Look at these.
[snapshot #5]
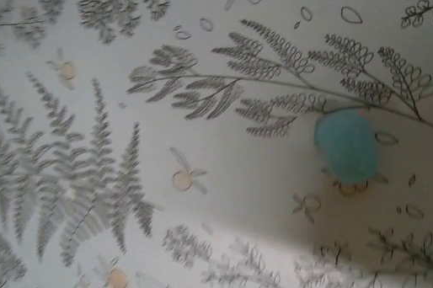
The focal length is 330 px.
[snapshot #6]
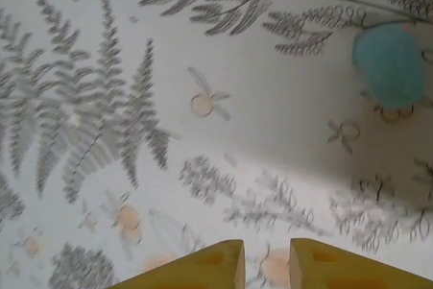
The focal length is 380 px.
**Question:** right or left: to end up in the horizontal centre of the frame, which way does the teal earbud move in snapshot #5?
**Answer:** left

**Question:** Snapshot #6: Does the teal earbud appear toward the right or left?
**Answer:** right

